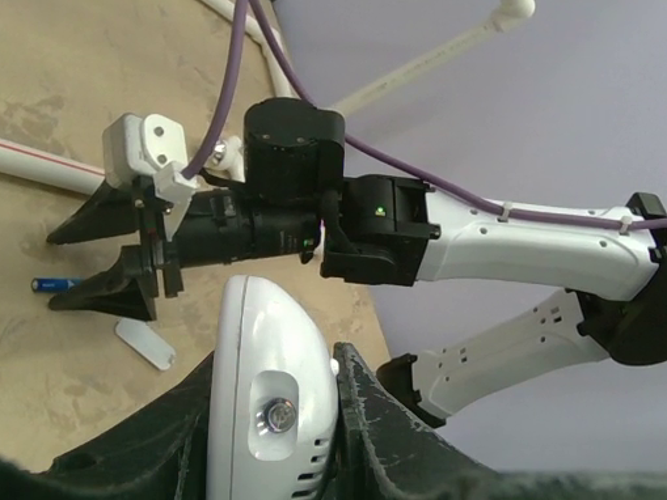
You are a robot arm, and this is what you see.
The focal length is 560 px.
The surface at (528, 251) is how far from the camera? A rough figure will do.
The surface at (528, 251) sits about 43 cm away.
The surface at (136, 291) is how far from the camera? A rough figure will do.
The surface at (136, 291) sits about 40 cm away.
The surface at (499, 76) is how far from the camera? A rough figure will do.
The surface at (499, 76) sits about 92 cm away.
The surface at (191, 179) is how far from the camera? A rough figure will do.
The surface at (191, 179) sits about 35 cm away.
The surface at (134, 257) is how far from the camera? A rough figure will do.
The surface at (134, 257) sits about 36 cm away.
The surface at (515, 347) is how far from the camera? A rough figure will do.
The surface at (515, 347) sits about 55 cm away.
